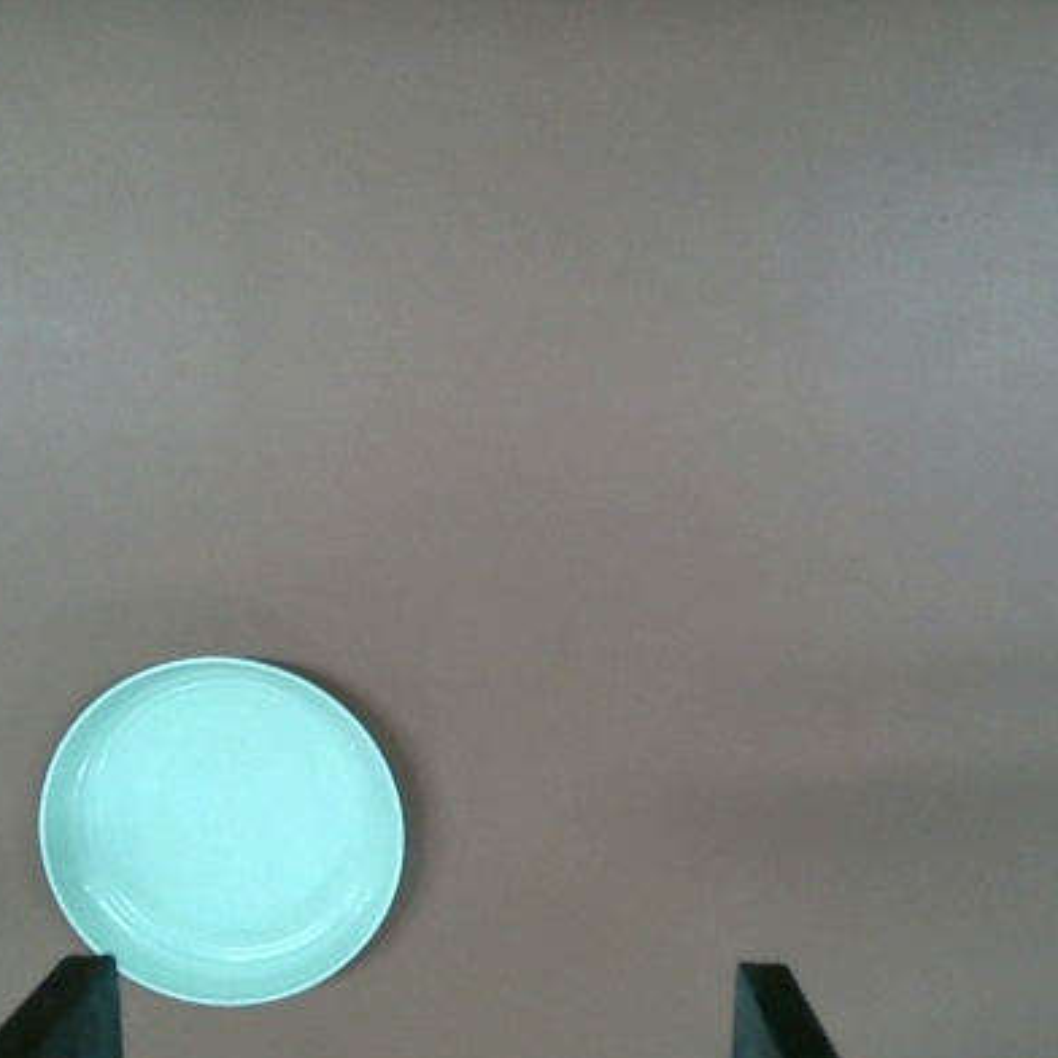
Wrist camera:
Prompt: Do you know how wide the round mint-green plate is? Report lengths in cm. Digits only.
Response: 19.7

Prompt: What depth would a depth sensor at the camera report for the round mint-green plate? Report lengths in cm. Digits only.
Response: 58.4

